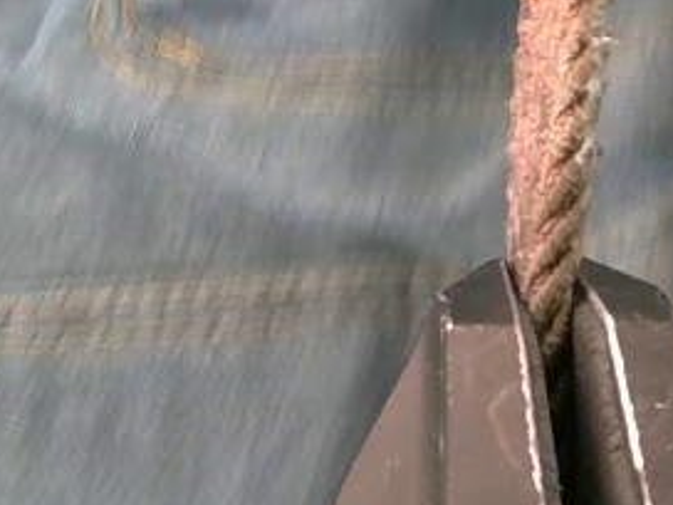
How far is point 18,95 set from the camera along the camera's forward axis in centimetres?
19.1

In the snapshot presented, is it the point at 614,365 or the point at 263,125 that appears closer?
the point at 614,365

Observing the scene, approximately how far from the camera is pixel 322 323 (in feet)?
0.518

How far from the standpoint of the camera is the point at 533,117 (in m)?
0.084

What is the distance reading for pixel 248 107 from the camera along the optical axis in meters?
0.175

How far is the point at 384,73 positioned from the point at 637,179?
48 mm

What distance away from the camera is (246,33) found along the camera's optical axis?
0.181 metres

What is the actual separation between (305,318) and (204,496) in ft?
0.102

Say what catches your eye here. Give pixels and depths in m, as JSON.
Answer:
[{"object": "belt", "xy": [562, 115], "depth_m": 0.080}]

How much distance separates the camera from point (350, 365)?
154 millimetres

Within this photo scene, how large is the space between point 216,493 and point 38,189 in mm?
67

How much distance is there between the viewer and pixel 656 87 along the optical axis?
0.157m

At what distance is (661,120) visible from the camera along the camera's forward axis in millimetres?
155

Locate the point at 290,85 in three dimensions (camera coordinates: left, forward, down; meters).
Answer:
(0.008, 0.175, -0.030)

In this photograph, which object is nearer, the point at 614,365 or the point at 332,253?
the point at 614,365

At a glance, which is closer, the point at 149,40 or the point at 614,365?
the point at 614,365

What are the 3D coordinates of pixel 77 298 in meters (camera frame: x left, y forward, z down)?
(0.044, 0.173, 0.007)
